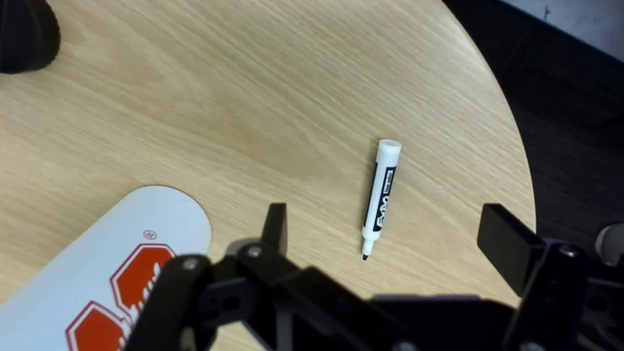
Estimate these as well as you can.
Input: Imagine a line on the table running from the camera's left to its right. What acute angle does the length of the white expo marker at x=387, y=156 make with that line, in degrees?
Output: 82 deg
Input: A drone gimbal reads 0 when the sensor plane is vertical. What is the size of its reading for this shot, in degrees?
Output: 67 deg
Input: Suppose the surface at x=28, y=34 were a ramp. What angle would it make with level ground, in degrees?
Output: 45 deg
